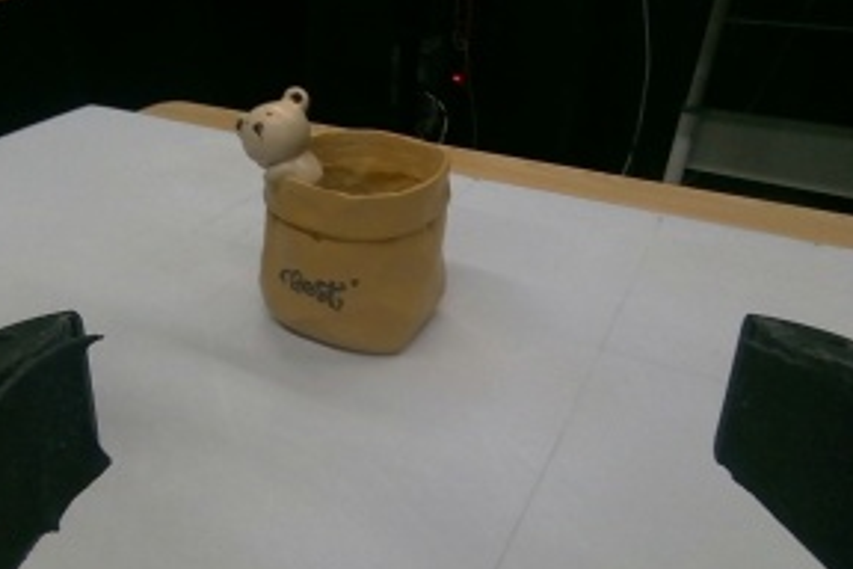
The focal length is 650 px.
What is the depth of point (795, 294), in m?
0.312
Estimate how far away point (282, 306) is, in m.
0.287
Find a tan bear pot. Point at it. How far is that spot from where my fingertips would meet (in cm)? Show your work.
Where the fingertips would meet: at (402, 354), depth: about 11.2 cm
Tan bear pot: at (353, 226), depth: about 24.5 cm
Forward = object depth - fingertip depth = 24.5 - 11.2 = 13.3 cm
Right of the fingertips: about -0.8 cm
Down from the fingertips: about -4.1 cm
Straight-line distance = sqrt(forward^2 + right^2 + down^2) = sqrt(13.3^2 + (-0.8)^2 + (-4.1)^2) = 13.9 cm
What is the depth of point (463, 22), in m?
1.914
